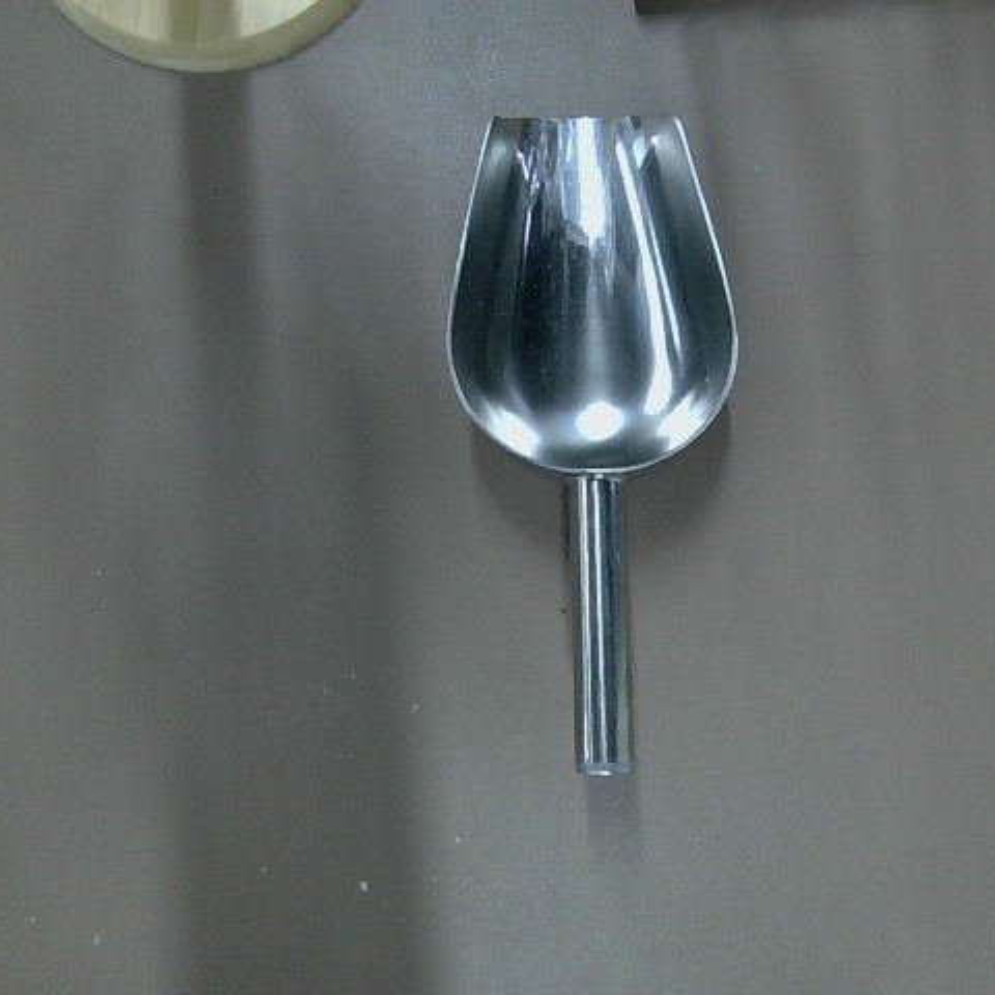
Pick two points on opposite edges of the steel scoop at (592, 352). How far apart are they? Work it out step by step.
True span ≈ 23.1 cm
Opposite edges: (592, 117), (592, 774)
Span in pixels = 774 − 117 = 657 px
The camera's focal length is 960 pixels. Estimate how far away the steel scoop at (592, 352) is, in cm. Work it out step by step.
Depth = focal length × true span / span in pixels = 960 × 23.1 / 657 = 33.8 cm
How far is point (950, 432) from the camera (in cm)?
35.7
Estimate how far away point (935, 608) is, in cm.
35.2
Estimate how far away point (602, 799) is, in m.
0.347
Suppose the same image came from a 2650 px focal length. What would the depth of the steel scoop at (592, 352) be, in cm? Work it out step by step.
Depth = focal length × true span / span in pixels = 2650 × 23.1 / 657 = 93.2 cm
